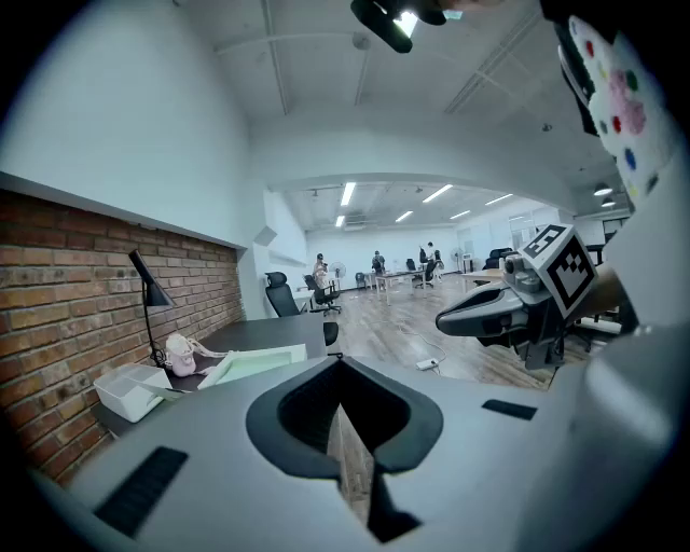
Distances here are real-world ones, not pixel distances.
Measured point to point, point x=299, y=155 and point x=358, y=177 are 0.75 m apart.
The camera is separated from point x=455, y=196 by 4.21 m.
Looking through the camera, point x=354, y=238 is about 5.38 m away.
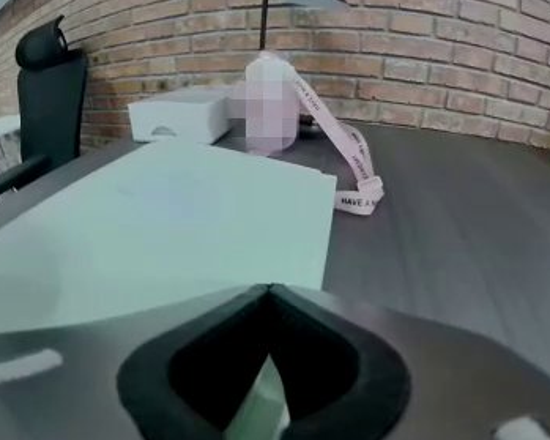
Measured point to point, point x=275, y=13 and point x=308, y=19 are 0.09 m apart.
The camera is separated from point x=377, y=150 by 0.44 m.
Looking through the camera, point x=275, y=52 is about 0.34 m away.
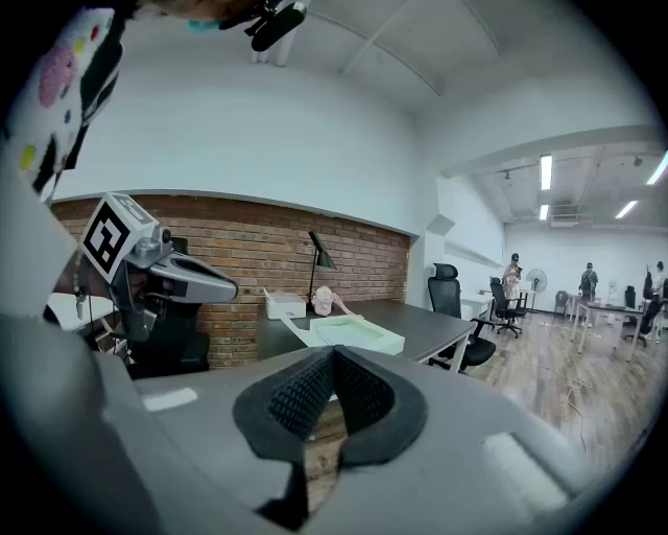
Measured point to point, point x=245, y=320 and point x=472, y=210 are 3.74 m apart.
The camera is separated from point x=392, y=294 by 1.56 m.
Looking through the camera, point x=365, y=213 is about 1.20 m away.
